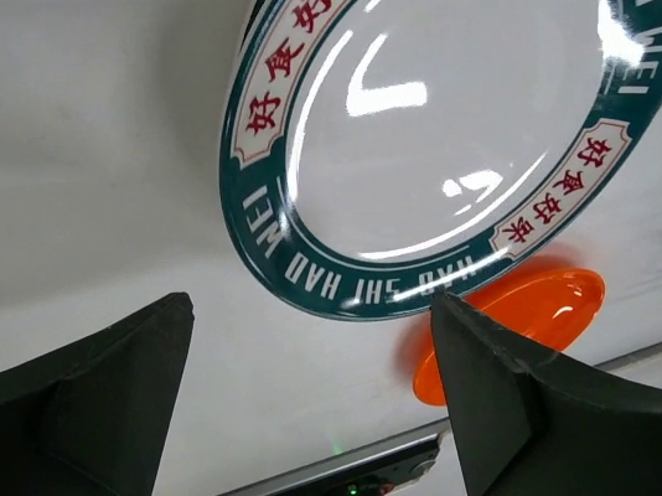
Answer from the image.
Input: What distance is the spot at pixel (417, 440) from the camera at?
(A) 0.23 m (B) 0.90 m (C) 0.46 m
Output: C
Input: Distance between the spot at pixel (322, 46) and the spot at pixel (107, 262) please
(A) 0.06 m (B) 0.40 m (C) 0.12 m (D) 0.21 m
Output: C
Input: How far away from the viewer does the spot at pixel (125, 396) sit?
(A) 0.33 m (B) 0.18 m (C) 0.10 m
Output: C
